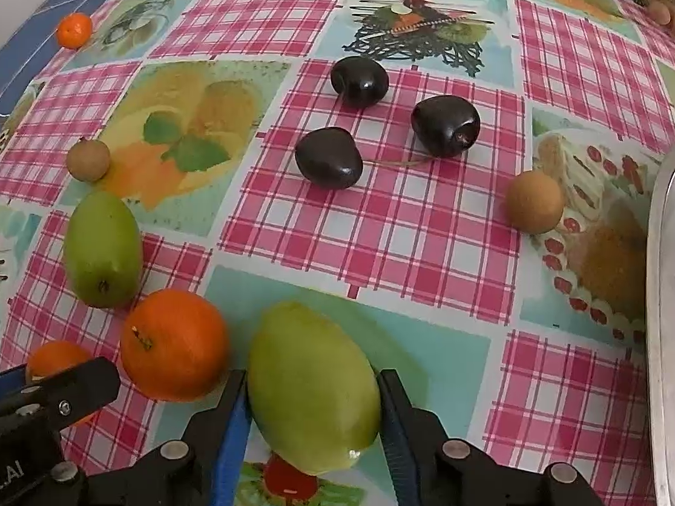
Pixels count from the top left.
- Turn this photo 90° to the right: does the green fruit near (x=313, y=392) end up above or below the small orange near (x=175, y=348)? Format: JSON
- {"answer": "below"}
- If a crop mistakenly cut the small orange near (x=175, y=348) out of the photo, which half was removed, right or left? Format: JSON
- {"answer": "left"}
